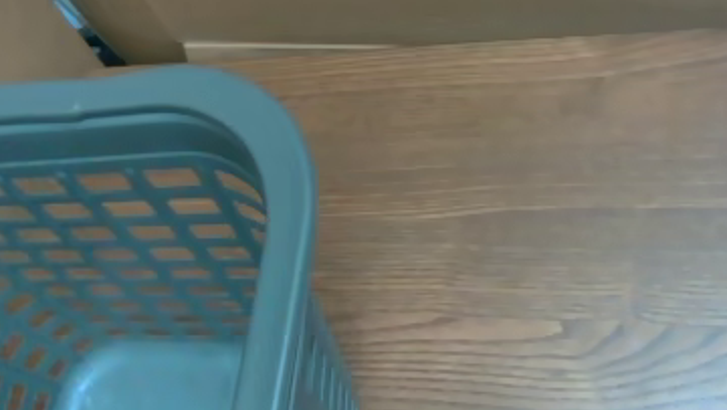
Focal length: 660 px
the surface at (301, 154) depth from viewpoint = 22.4 centimeters.
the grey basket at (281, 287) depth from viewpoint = 20.2 centimeters.
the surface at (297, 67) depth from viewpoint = 62.7 centimeters.
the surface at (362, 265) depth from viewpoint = 51.2 centimeters.
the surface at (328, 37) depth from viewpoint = 67.6 centimeters.
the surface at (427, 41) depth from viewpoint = 65.3 centimeters.
